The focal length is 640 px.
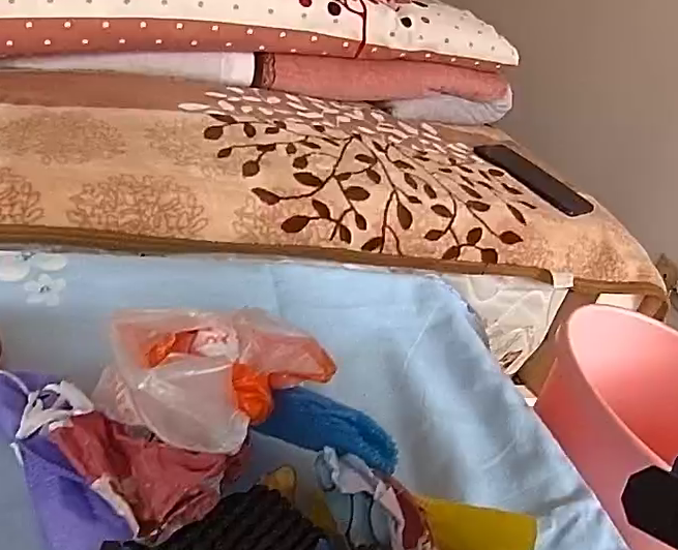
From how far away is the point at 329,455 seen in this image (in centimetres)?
22.0

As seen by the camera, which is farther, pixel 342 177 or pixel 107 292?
pixel 342 177

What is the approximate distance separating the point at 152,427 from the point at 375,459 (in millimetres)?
84

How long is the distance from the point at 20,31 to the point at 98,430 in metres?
0.520

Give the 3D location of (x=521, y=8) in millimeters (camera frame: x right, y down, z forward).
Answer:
(630, -901, 1949)

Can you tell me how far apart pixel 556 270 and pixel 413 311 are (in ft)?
0.974

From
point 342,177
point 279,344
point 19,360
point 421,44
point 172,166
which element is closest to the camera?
point 279,344

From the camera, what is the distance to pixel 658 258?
4.963ft

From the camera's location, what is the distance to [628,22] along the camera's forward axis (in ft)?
5.184

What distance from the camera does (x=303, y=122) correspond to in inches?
25.02

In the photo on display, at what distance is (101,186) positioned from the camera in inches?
17.61

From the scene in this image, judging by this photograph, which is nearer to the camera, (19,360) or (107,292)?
(19,360)

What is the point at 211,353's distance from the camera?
0.655 ft

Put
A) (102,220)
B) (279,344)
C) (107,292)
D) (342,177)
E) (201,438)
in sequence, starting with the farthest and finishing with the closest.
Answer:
(342,177), (102,220), (107,292), (279,344), (201,438)

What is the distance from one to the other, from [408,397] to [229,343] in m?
0.161

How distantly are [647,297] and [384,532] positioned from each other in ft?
2.178

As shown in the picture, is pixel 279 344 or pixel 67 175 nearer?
pixel 279 344

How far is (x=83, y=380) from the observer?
0.275m

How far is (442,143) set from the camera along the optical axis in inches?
30.22

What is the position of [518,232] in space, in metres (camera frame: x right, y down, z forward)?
(0.183, -0.048, 0.636)

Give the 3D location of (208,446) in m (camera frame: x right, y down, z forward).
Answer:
(-0.040, 0.053, 0.188)

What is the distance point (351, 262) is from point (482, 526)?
0.339 meters

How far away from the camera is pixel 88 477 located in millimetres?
184
